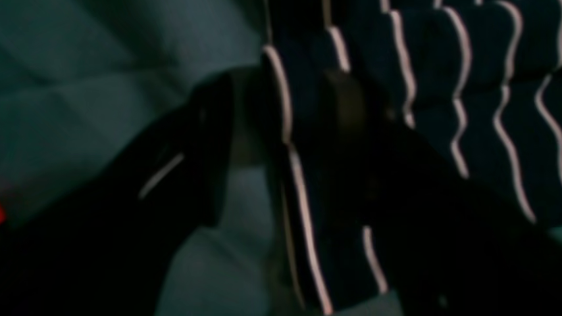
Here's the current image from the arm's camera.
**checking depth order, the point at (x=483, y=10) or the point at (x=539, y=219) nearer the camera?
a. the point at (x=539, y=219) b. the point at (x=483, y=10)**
b

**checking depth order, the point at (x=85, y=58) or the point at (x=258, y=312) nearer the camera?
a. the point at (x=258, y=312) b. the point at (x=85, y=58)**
b

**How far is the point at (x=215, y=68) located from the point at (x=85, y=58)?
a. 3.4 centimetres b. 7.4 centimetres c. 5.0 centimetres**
c

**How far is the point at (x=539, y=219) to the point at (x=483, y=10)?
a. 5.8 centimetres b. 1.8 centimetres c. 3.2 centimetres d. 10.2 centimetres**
d

